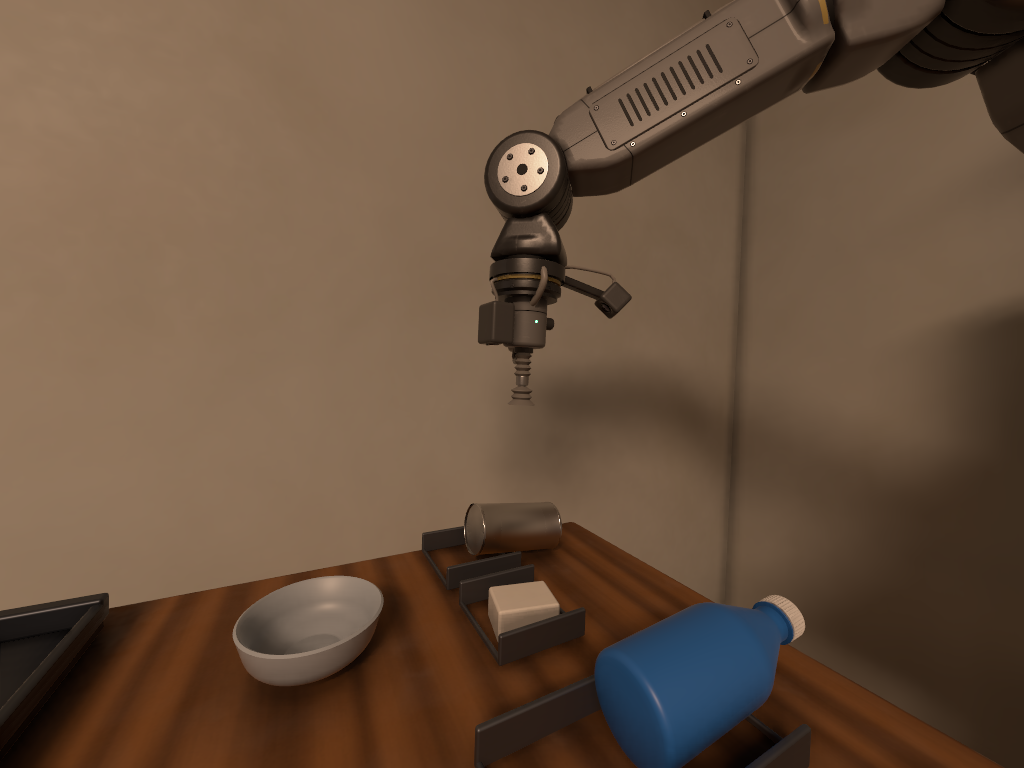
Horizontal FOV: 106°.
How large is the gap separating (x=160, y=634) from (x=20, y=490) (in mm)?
305

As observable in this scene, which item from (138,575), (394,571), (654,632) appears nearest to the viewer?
(654,632)

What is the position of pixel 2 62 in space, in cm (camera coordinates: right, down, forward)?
(-57.9, -36.6, 44.0)

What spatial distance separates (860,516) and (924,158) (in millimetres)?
753

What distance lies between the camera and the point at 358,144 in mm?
619

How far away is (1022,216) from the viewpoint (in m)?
0.670

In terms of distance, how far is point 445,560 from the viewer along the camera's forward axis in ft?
1.647

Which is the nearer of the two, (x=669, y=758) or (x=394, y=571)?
(x=669, y=758)

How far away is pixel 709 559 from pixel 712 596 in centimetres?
11.3

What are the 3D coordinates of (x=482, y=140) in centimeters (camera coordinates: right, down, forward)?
(-5.5, -45.3, 71.9)

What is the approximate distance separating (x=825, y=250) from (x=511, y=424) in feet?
2.831

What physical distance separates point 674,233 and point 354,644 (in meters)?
1.034

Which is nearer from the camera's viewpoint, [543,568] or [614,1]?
[543,568]

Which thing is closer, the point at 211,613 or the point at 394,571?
the point at 211,613

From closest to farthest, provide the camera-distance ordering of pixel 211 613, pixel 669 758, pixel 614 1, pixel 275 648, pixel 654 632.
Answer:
pixel 669 758, pixel 654 632, pixel 275 648, pixel 211 613, pixel 614 1

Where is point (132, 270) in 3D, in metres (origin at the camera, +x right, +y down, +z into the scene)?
(-0.488, -0.146, 0.498)

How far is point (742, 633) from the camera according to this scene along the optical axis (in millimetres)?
269

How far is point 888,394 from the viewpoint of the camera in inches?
32.26

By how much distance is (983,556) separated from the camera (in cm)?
70.2

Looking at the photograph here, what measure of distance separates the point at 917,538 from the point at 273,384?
1227mm

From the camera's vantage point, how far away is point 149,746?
0.806 feet

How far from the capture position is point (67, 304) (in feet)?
1.546

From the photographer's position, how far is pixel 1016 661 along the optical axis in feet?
2.189
